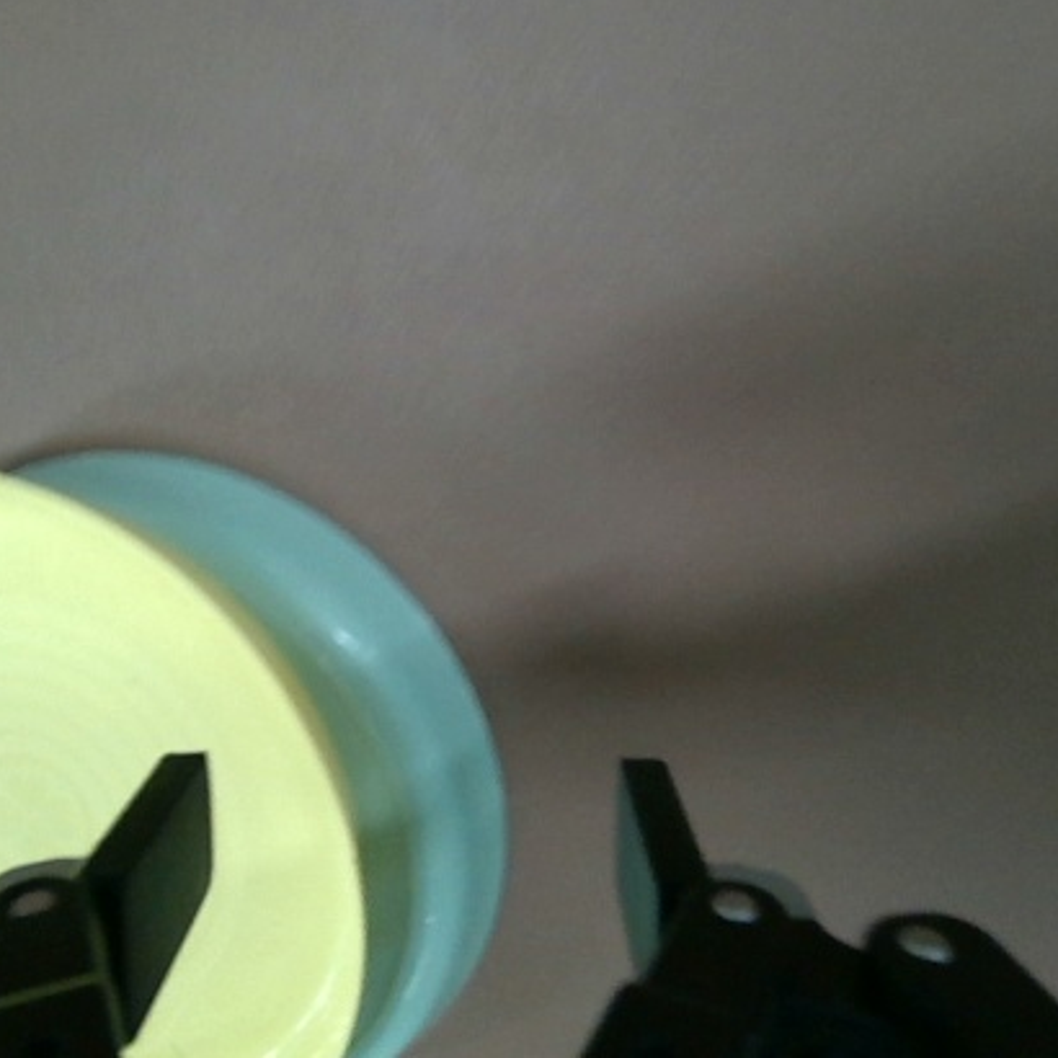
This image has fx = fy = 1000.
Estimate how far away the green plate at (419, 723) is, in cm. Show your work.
Actual size ≈ 14.1 cm
Edges: (176, 458), (470, 974)
Size in pixels = √((470 − 176)² + (974 − 458)²) = 594 px
Depth = focal length × actual size / size in pixels = 1000 × 14.1 / 594 = 23.7 cm
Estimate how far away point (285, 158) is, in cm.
21.9
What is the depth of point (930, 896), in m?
0.214
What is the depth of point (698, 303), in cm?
20.4
